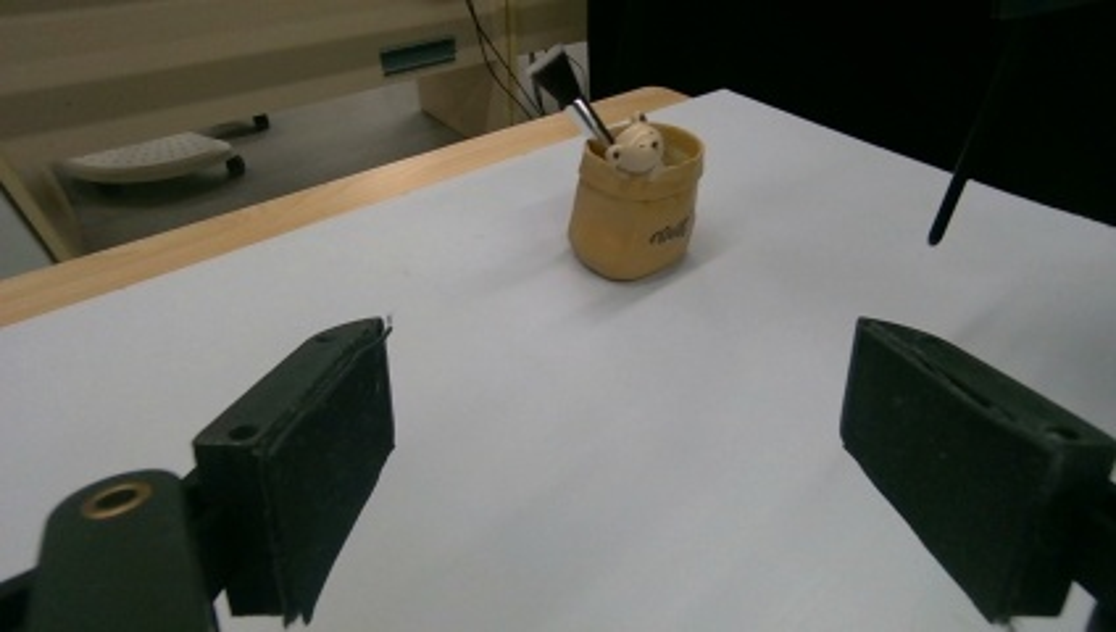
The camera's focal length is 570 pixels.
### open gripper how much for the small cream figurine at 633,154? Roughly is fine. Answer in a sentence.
A grasp on the small cream figurine at 633,154 requires a jaw opening of about 3 cm.

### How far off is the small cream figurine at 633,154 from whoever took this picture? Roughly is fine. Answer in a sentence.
The range from the camera to the small cream figurine at 633,154 is 31 cm.

